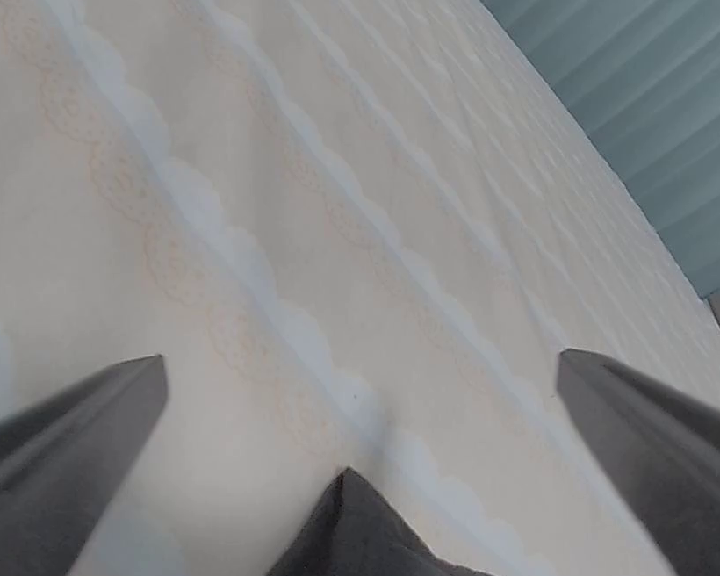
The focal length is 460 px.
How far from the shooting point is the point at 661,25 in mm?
959

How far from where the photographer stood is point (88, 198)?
0.365ft

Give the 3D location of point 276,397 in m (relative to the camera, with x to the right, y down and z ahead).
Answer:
(-0.024, 0.032, 0.134)

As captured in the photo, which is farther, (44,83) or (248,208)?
(248,208)

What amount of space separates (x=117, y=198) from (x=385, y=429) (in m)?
0.112

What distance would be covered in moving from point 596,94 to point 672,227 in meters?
0.511

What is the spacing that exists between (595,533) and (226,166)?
252 millimetres

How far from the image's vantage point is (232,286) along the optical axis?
0.137m

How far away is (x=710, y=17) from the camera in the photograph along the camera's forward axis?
0.891 m

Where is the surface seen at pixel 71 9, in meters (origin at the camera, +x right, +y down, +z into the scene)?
(-0.104, -0.090, 0.121)

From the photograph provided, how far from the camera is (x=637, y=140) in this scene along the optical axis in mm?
1172

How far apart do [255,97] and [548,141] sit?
0.483 meters

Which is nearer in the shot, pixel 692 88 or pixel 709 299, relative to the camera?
pixel 692 88

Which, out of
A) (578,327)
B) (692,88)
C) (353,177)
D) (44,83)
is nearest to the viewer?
(44,83)

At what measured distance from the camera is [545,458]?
21.9 centimetres

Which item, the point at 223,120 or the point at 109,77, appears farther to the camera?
the point at 223,120

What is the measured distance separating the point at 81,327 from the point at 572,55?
136.5cm

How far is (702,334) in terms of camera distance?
76.4 centimetres

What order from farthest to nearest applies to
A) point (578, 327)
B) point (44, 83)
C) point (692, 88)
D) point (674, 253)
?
1. point (674, 253)
2. point (692, 88)
3. point (578, 327)
4. point (44, 83)

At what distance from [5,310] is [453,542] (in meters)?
0.152

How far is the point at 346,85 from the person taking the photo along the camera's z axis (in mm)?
238

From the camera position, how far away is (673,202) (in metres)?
1.240

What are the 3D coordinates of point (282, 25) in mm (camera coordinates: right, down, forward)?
(-43, -139, 216)
